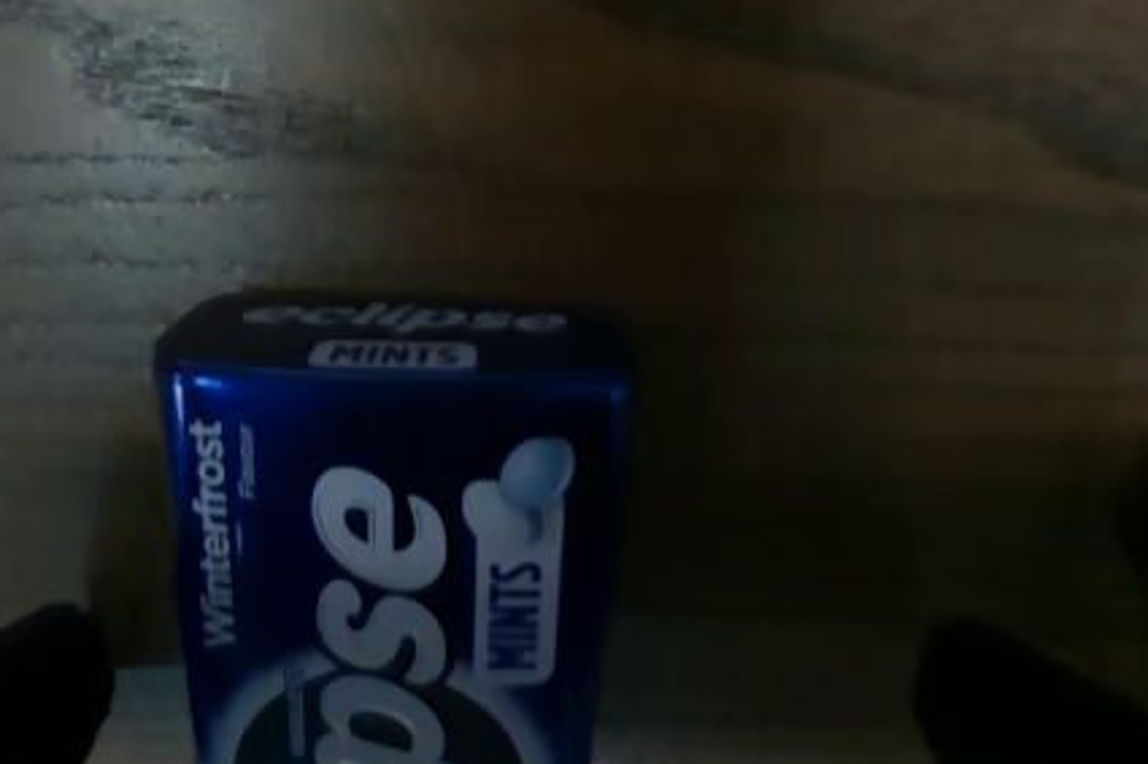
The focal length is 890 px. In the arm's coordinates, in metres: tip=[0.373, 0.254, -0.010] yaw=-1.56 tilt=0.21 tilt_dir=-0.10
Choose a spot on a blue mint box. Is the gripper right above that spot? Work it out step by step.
Blue mint box: at (395, 565)
Where the gripper would land: (521, 614)
Offset right in the image ≈ -0.012 m
Offset up in the image ≈ 0.019 m
Image right, in the arm's axes = (cos(yaw), sin(yaw)) = (cos(-1.56), sin(-1.56)) = (0.011, -1.000)
Image up, in the arm's axes = (-sin(yaw), cos(yaw)) = (1.000, 0.011)
Move = offset right × image right + offset up × image up = -0.012 × (0.011, -1.000) + 0.019 × (1.000, 0.011) = (0.019, 0.012) m
Target = tip + move = (0.373, 0.254) + (0.019, 0.012) = (0.392, 0.266) m
Distance to move = √(0.019² + 0.012²) = 0.022 m
Lined up (within 0.02 m)? 0.022 ≥ 0.02, so no
